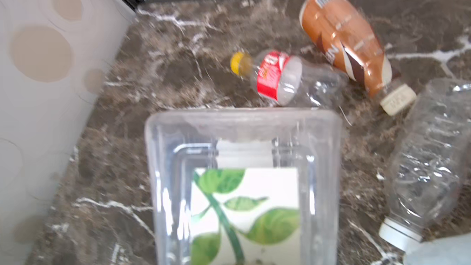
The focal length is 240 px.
If every pixel's x is replaced by image width minus x, does the brown bottle located at (343, 39) then sit to the left or right of the crumpled bottle located at (434, 144)?
a: right b: left
a
If this photo were rotated 90 degrees counterclockwise, would the crumpled bottle located at (434, 144) end up nearer the top or bottom?
a: bottom b: top
b
A vertical line starts at the photo's centre and slides sideways. To cross the brown bottle located at (343, 39) before reaching a side edge, which way should it slide, right or left?
a: left b: right
b
